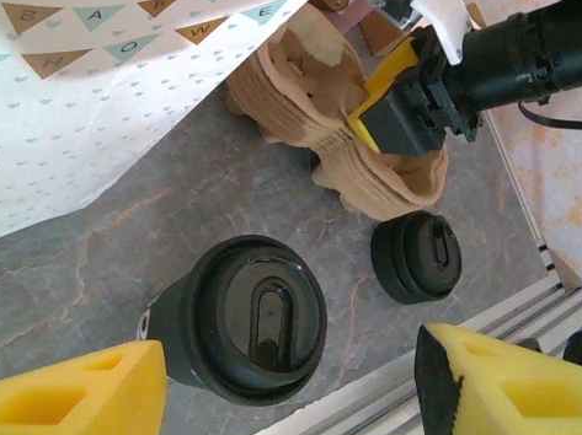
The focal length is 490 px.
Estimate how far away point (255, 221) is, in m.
0.414
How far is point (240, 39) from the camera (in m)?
0.170
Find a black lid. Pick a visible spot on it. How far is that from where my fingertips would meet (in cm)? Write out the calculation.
Where the fingertips would meet: pixel (289, 349), depth ≈ 9.4 cm
Black lid: pixel (260, 316), depth ≈ 24.9 cm
Ahead = object depth - fingertip depth = 24.9 - 9.4 = 15.5 cm
Right of the fingertips ≈ -1.3 cm
Down from the fingertips ≈ 4.0 cm
Total distance = √(ahead² + right² + down²) = √(15.5² + (-1.3)² + 4.0²) = 16.1 cm
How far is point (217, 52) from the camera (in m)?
0.173
